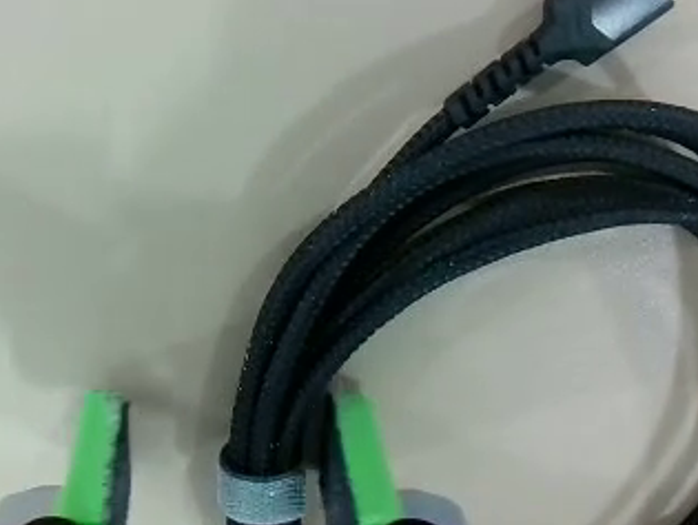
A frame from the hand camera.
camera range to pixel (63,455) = 16cm
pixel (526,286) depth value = 15cm
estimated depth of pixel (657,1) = 13cm
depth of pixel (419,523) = 11cm
